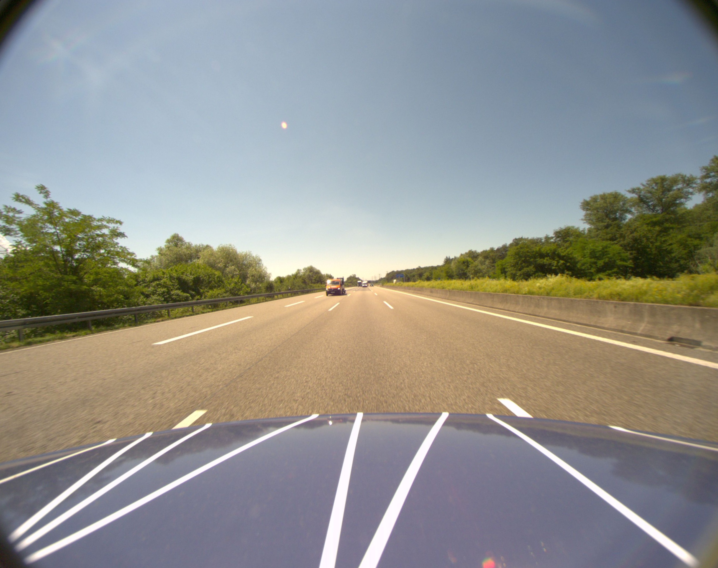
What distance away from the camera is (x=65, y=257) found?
11971 mm

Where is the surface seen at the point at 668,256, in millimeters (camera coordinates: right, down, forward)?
(66631, -6585, 54481)

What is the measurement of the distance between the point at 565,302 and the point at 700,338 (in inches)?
146

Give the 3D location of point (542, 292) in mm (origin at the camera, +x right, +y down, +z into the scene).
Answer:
(8212, 252, 11397)

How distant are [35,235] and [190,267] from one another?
1244cm

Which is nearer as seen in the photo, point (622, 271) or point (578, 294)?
point (578, 294)

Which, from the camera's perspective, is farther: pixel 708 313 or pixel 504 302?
pixel 504 302

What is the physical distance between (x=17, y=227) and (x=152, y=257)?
1538 inches

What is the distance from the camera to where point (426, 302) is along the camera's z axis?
1905cm

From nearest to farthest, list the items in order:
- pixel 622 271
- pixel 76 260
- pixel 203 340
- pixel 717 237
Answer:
pixel 203 340 < pixel 76 260 < pixel 717 237 < pixel 622 271

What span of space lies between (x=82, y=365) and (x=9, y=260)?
1341 centimetres

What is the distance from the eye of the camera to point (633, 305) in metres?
7.01

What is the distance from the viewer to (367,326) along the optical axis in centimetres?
958

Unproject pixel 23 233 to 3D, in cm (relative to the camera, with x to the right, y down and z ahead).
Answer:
(-1340, -210, 1002)

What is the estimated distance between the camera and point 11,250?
11468 mm

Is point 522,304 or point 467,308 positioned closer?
point 522,304

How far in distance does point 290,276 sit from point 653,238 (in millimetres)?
80328

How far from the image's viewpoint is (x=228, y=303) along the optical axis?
23.0 m

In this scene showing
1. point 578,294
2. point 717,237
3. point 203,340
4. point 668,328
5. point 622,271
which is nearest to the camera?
point 668,328

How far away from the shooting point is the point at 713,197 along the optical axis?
63.0 meters

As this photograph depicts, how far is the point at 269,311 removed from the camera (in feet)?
54.1

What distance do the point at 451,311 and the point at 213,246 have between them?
4658cm

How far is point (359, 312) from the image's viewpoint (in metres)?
14.5
